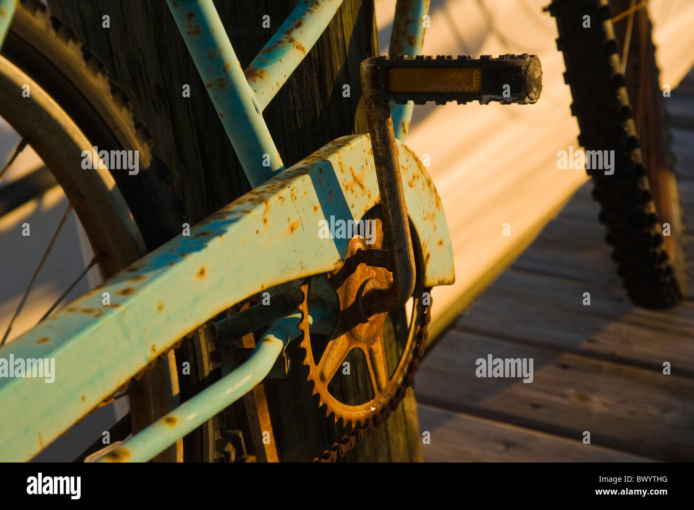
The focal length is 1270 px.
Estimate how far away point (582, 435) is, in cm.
131.1
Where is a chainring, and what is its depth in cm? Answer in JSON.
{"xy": [367, 344], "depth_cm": 93.8}
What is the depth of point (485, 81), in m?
0.778
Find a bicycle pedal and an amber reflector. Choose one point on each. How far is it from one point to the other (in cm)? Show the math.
Bicycle pedal: at (458, 79), depth ~ 78.1 cm
Amber reflector: at (434, 80), depth ~ 78.9 cm
Gap across the image ~ 1.5 cm
Depth gap = 78.9 - 78.1 = 0.8 cm
Straight-line distance = sqrt(gap across the image**2 + depth gap**2) = sqrt(1.5**2 + 0.8**2) = 1.7 cm
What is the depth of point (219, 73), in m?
0.808
